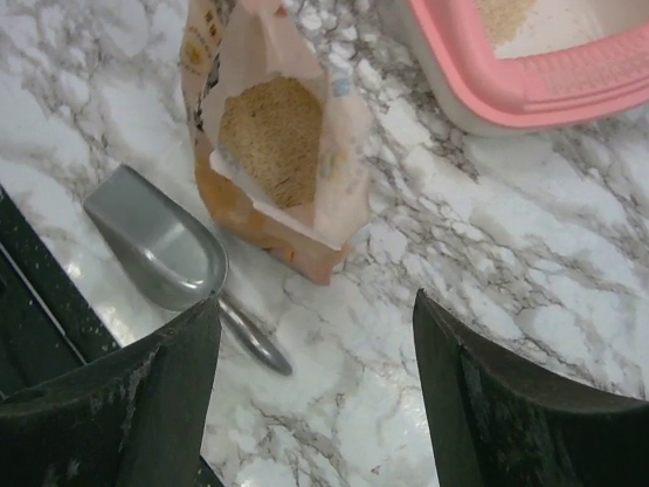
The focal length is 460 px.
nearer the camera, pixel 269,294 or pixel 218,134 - Pixel 218,134
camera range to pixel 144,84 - 0.48 m
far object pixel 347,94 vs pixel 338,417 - Pixel 338,417
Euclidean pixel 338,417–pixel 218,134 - 0.28 m
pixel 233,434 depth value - 0.41 m
